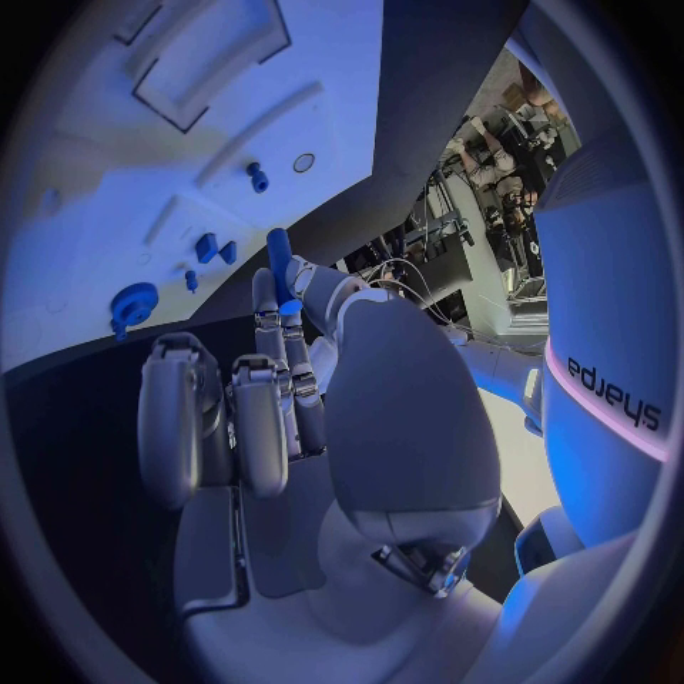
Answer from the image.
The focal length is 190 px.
Question: At what distance from the camera does pixel column 342, row 175 appear? Measure in inches.
Answer: about 8.2 inches

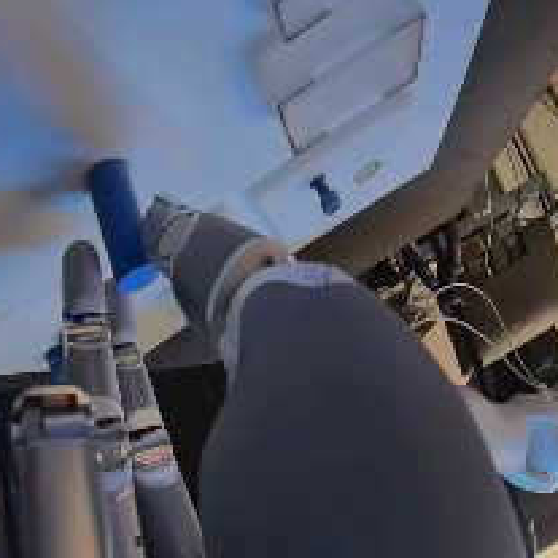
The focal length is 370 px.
Question: At what distance from the camera does pixel column 424, row 117 appear? Measure in inches.
Answer: about 10.1 inches

